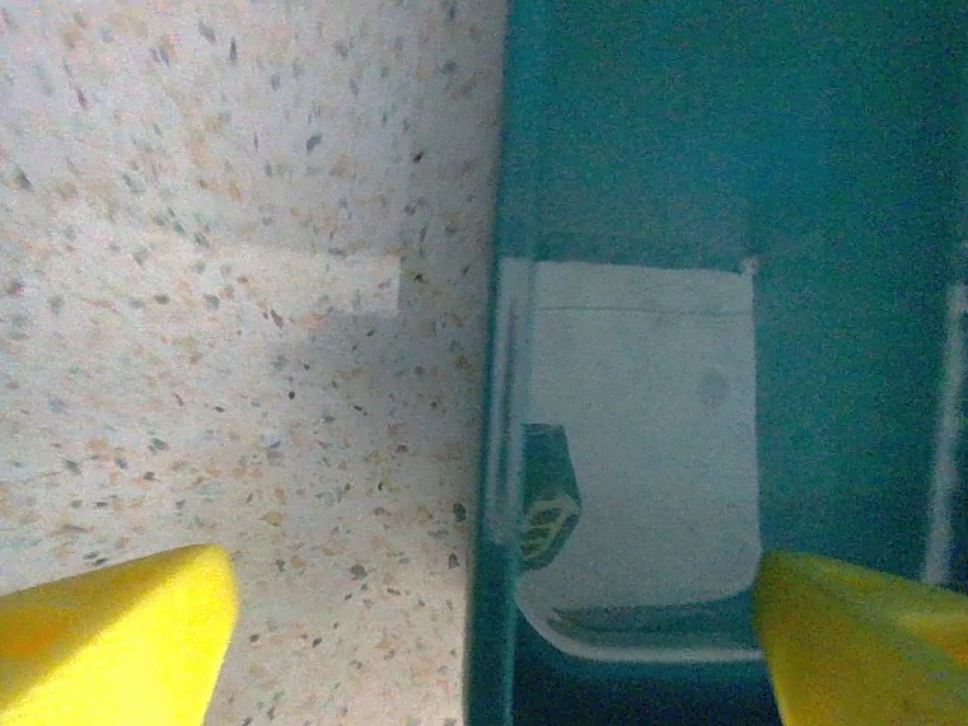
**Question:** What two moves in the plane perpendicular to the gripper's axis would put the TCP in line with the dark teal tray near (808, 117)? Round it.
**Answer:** Shift 8cm right and 6cm up.

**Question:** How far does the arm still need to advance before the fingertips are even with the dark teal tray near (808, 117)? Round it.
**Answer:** About 10cm, forward only.

